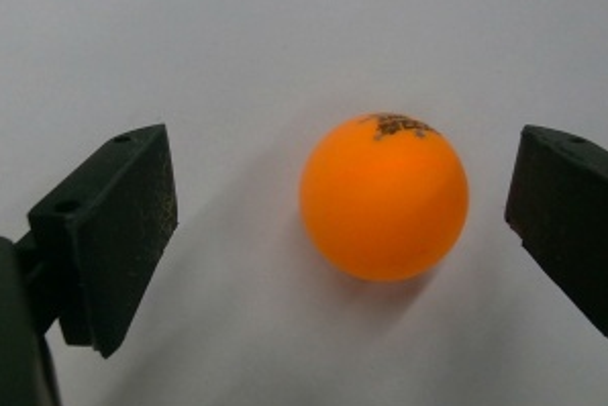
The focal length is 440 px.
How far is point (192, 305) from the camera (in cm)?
11.5
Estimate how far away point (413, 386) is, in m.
0.113
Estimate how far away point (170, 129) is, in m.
0.131
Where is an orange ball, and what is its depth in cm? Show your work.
Pixel: (384, 180)
Edge pixels: (300, 197), (468, 197)
Span in pixels = 468 - 300 = 168 px
Physical span ~ 3.7 cm
Depth = focal length * physical span / span in pixels = 440 * 3.7 / 168 = 9.7 cm
